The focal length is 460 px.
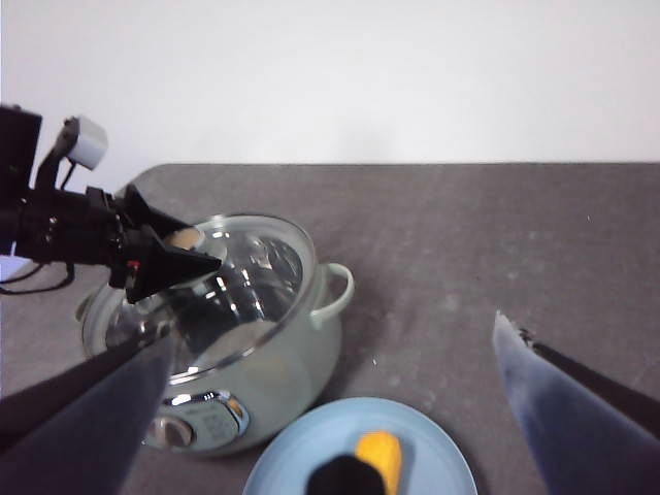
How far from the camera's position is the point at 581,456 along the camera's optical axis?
0.313ft

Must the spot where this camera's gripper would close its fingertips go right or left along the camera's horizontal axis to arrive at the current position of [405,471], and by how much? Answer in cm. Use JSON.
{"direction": "right", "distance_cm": 6.0}

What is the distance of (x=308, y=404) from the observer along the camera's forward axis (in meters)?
0.459

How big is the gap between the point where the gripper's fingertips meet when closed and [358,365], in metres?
0.402

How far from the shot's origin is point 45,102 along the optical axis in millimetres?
1060

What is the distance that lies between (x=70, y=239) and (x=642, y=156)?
75.2 centimetres

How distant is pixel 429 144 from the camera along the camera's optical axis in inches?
32.04

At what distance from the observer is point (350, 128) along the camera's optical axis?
0.849 meters

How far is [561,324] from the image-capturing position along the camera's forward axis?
1.662ft

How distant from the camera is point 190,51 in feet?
2.826

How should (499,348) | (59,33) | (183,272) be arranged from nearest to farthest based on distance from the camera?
(499,348) < (183,272) < (59,33)

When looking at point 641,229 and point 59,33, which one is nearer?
point 641,229

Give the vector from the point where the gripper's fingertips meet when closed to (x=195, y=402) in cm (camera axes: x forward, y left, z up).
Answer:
(25.0, 11.7, -10.3)

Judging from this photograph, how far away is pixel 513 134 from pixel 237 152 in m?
0.543

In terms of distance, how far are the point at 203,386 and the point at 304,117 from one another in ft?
1.987

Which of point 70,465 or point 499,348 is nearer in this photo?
point 70,465

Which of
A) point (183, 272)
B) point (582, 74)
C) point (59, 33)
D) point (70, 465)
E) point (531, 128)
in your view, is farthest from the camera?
point (59, 33)

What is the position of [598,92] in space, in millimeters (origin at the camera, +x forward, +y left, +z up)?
(663, -369, 219)

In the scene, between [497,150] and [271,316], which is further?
[497,150]

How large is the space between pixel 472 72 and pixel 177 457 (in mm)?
648

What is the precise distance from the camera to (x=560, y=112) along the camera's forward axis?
70.0 centimetres

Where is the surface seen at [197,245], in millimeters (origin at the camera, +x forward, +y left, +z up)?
(436, 132, 0)

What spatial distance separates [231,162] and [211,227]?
0.502 metres

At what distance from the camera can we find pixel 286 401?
43.3 centimetres

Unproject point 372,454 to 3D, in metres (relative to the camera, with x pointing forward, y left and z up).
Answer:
(0.395, -0.029, -0.176)

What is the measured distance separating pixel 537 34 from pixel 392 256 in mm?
366

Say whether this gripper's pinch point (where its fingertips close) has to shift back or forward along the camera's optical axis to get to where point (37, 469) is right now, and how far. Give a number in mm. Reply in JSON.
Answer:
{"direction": "back", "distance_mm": 57}
